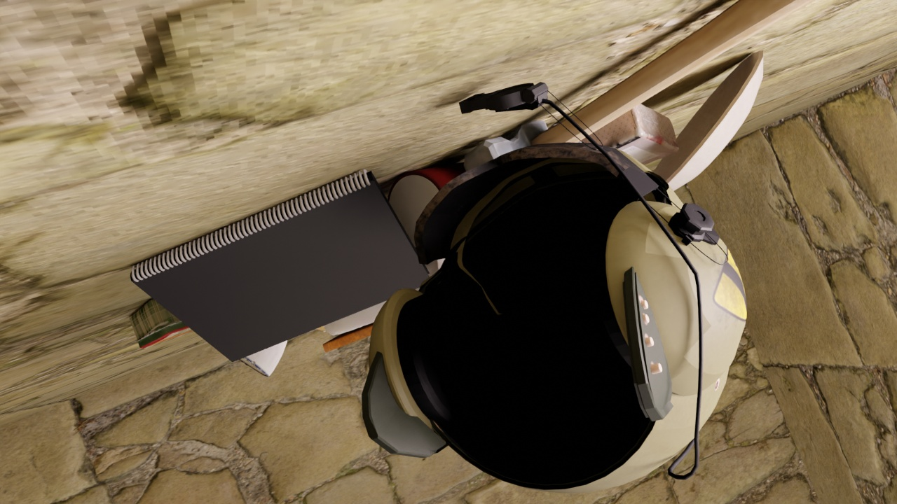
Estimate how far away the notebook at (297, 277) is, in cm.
55.1
